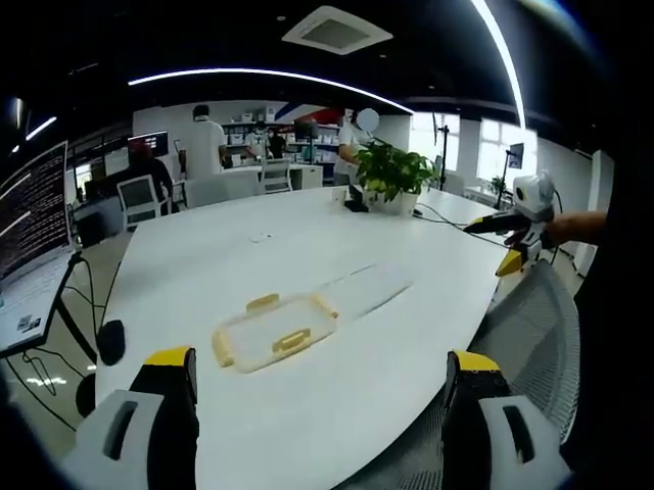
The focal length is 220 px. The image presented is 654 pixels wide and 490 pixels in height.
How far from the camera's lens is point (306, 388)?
0.24 metres

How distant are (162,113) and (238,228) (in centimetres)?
604.0

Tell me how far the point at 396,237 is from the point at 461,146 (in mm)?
5608

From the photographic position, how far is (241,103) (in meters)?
4.73

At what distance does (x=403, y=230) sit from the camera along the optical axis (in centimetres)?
75.6

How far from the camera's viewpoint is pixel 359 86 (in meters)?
4.16

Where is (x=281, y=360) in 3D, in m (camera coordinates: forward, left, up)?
(0.273, 0.058, -0.153)

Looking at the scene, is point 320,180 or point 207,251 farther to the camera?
point 320,180

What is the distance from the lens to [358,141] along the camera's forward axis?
168.4 centimetres

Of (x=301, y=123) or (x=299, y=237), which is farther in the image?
(x=301, y=123)

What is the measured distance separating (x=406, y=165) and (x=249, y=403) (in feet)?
2.99

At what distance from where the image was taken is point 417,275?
486 millimetres

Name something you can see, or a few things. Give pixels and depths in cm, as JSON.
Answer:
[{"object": "white table", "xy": [226, 255], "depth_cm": 53.6}]

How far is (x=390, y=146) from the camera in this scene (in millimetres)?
852

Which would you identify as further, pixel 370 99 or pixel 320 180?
pixel 370 99

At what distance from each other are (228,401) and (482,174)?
597.5cm

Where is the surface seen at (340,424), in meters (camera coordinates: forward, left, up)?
(0.191, -0.021, -0.199)

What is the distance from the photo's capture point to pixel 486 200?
95.18 inches
